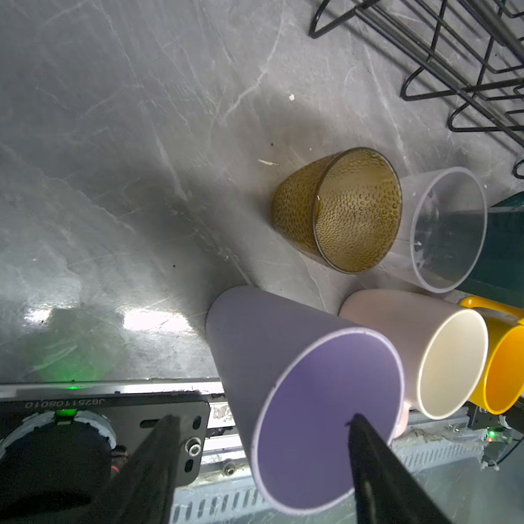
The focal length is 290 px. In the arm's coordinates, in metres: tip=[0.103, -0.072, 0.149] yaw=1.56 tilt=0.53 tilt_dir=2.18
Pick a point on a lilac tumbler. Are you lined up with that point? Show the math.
Lilac tumbler: pixel (284, 364)
Going straight down, the gripper lands at: (180, 307)
Offset right in the picture ≈ 0.018 m
Offset up in the picture ≈ 0.010 m, ignoring height (the point only appears below the landing spot because of the viewpoint)
Picture right, in the arm's axes = (cos(yaw), sin(yaw)) = (cos(1.56), sin(1.56)) = (0.011, 1.000)
Picture up, in the arm's axes = (-sin(yaw), cos(yaw)) = (-1.000, 0.011)
Move = offset right × picture right + offset up × picture up = 0.018 × (0.011, 1.000) + 0.010 × (-1.000, 0.011) = (-0.010, 0.018) m
Target = tip + move = (0.103, -0.072) + (-0.010, 0.018) = (0.093, -0.054) m
Length of the move = √((-0.010)² + 0.018²) = 0.021 m
Lined up (within 0.02 m)? 0.021 ≥ 0.02, so no
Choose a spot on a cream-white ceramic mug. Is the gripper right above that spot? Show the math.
Cream-white ceramic mug: pixel (420, 337)
Going straight down, the gripper lands at: (180, 307)
Offset right in the picture ≈ 0.151 m
Offset up in the picture ≈ -0.016 m
Picture right, in the arm's axes = (cos(yaw), sin(yaw)) = (cos(1.56), sin(1.56)) = (0.011, 1.000)
Picture up, in the arm's axes = (-sin(yaw), cos(yaw)) = (-1.000, 0.011)
Move = offset right × picture right + offset up × picture up = 0.151 × (0.011, 1.000) + (-0.016) × (-1.000, 0.011) = (0.018, 0.151) m
Target = tip + move = (0.103, -0.072) + (0.018, 0.151) = (0.121, 0.079) m
Length of the move = √(0.018² + 0.151²) = 0.152 m
Lined up (within 0.02 m)? 0.152 ≥ 0.02, so no
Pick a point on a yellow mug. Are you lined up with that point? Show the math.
Yellow mug: pixel (505, 377)
Going straight down, the gripper lands at: (180, 307)
Offset right in the picture ≈ 0.295 m
Offset up in the picture ≈ -0.085 m
Picture right, in the arm's axes = (cos(yaw), sin(yaw)) = (cos(1.56), sin(1.56)) = (0.011, 1.000)
Picture up, in the arm's axes = (-sin(yaw), cos(yaw)) = (-1.000, 0.011)
Move = offset right × picture right + offset up × picture up = 0.295 × (0.011, 1.000) + (-0.085) × (-1.000, 0.011) = (0.088, 0.294) m
Target = tip + move = (0.103, -0.072) + (0.088, 0.294) = (0.191, 0.222) m
Length of the move = √(0.088² + 0.294²) = 0.307 m
Lined up (within 0.02 m)? 0.307 ≥ 0.02, so no
